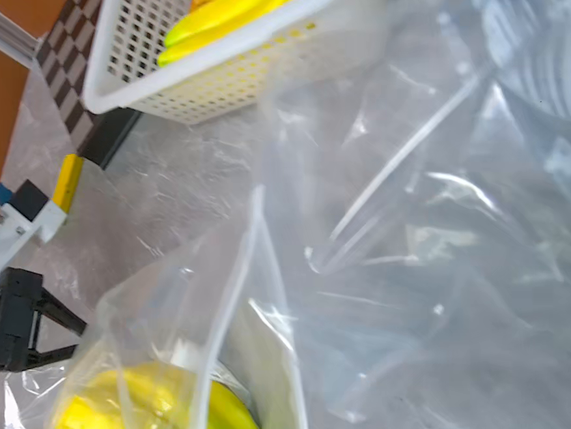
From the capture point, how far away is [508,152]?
0.954ft

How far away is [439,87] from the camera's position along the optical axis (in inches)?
12.88

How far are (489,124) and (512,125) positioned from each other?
0.43 inches

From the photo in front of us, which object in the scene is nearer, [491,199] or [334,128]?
[491,199]

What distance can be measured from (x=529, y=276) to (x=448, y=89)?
121 millimetres

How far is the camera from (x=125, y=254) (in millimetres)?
445

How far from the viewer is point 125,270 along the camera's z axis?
1.429 feet

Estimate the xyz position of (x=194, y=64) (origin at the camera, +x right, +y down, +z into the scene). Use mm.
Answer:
(-63, -93, 300)

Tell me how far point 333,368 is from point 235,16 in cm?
28.6

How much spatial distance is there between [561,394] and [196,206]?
0.937ft

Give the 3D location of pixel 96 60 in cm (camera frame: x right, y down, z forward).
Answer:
(-17.5, -13.3, 39.1)

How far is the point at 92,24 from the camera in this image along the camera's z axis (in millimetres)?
588

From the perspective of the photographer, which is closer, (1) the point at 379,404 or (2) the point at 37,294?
(1) the point at 379,404

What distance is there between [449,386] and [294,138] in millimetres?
202

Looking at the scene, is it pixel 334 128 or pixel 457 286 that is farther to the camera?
pixel 334 128

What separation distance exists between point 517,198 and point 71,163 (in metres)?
0.486

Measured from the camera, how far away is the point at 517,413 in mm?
241

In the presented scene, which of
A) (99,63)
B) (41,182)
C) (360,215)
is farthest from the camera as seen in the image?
(41,182)

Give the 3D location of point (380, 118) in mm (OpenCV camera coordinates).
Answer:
(59, -59, 342)

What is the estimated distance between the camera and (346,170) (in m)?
0.340

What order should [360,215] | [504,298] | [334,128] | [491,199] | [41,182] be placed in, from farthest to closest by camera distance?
[41,182] > [334,128] > [360,215] > [491,199] > [504,298]

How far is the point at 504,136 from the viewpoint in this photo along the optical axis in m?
0.295

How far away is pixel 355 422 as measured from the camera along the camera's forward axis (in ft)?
0.893
